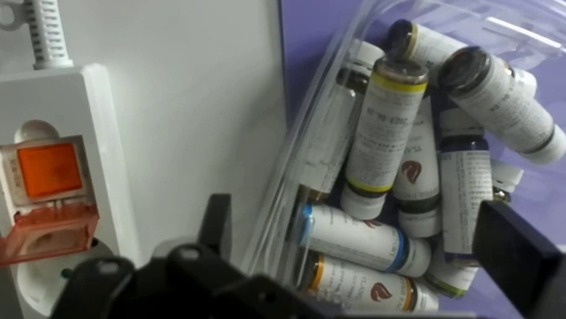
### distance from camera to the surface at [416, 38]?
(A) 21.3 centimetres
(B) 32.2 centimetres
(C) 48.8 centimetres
(A) 21.3 centimetres

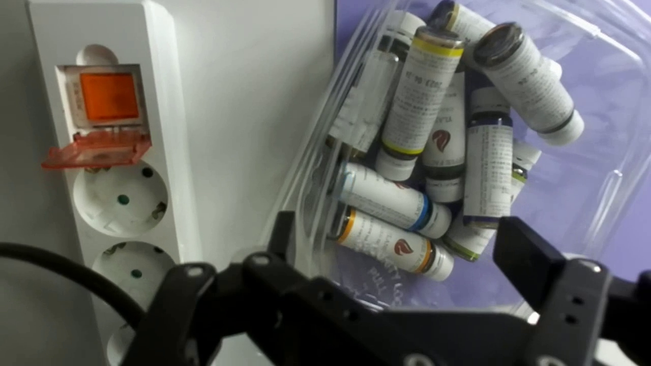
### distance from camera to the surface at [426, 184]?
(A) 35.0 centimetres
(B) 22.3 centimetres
(B) 22.3 centimetres

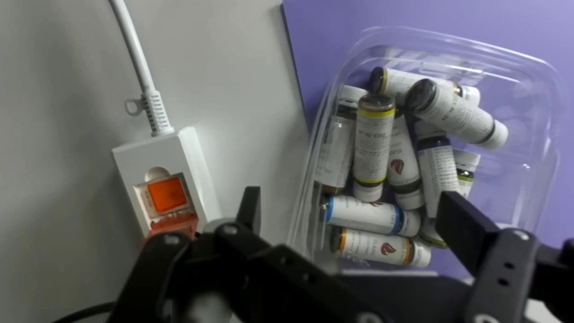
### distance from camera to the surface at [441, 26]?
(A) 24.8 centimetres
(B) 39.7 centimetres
(A) 24.8 centimetres

